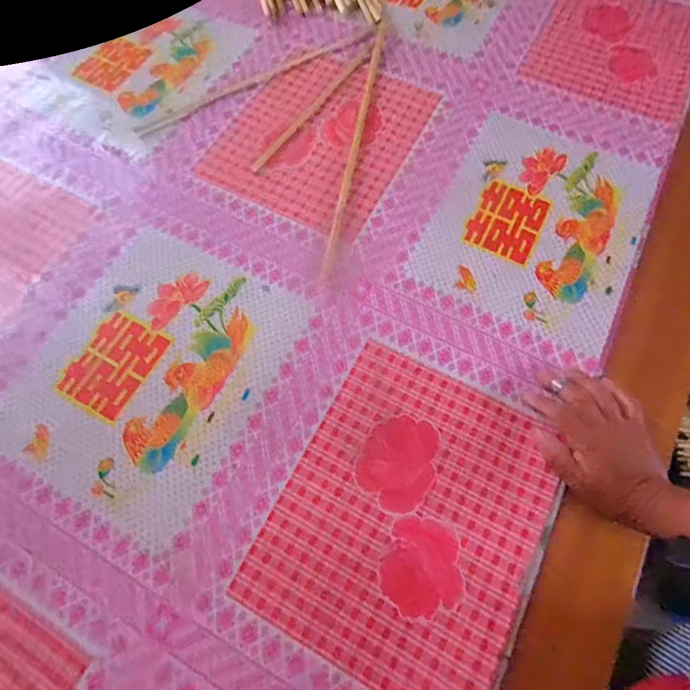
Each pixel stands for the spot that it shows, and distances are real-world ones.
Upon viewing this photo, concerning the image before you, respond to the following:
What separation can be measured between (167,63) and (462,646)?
81.8 centimetres

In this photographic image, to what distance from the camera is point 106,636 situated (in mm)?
399

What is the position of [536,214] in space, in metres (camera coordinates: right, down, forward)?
(0.239, -0.163, 0.574)

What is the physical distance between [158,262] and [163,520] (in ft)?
0.950

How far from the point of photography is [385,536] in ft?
1.408

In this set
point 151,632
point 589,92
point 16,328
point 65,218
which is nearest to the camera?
point 151,632

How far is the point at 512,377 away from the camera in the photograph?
486mm

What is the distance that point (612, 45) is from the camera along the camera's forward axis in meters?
0.710

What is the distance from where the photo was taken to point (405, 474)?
0.450 meters

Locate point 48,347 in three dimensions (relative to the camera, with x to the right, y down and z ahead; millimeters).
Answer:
(-322, 3, 502)

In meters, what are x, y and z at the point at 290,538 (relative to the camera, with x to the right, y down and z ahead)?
(-0.051, 0.180, 0.427)

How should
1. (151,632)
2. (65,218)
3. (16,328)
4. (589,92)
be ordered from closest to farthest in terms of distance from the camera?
1. (151,632)
2. (16,328)
3. (65,218)
4. (589,92)

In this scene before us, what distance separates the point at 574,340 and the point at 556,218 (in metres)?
0.166

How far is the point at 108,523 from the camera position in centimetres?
43.4

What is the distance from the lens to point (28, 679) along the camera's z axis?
1.268ft

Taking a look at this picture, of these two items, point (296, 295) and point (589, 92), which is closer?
point (296, 295)

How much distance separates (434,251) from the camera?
0.550 metres

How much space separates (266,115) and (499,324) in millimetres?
426

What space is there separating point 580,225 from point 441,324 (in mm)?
226

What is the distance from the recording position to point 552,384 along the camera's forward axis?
0.473m

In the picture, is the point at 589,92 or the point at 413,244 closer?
the point at 413,244

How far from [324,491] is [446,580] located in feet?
0.442

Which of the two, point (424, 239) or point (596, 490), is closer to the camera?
point (596, 490)
